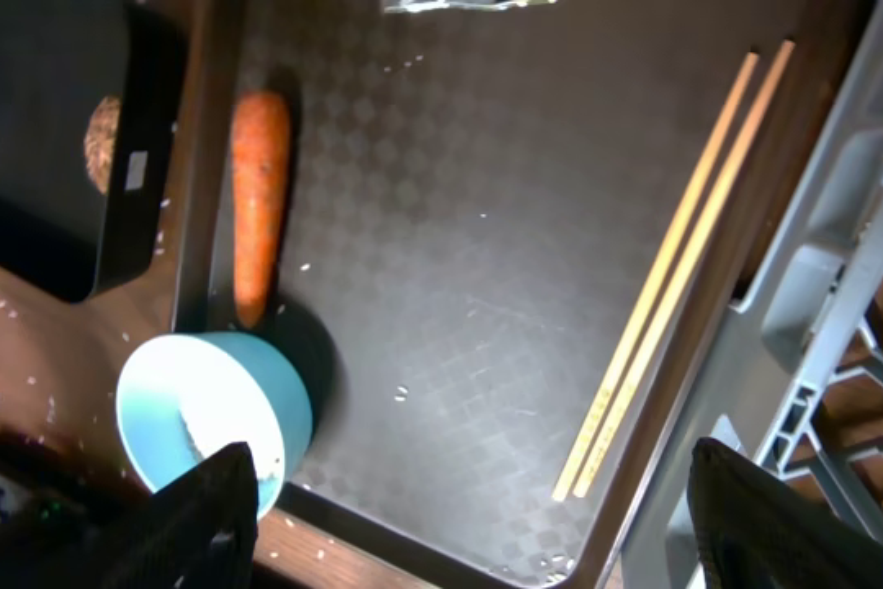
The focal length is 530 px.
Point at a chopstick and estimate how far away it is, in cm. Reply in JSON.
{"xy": [690, 198], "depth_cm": 24.6}
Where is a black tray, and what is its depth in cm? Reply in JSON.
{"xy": [58, 54], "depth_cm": 33.3}
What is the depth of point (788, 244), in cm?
20.0
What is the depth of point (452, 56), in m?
0.27
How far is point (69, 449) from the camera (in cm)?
41.2
